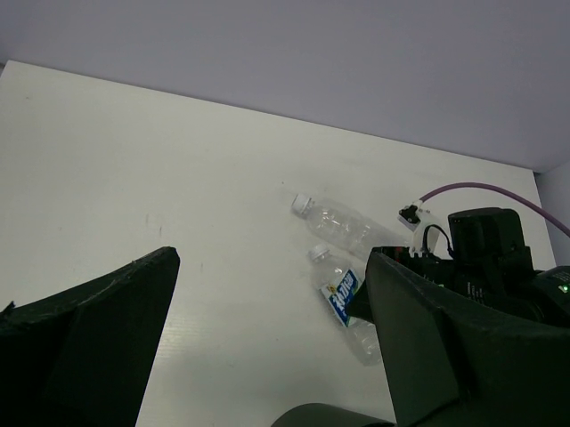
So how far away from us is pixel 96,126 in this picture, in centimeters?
58.0 centimeters
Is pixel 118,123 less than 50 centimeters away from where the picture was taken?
no
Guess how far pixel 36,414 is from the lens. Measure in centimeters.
7.0 centimeters
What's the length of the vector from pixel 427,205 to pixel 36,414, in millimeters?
715 millimeters
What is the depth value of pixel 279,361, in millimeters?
525 millimeters
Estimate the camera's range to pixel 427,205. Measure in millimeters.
699 millimeters
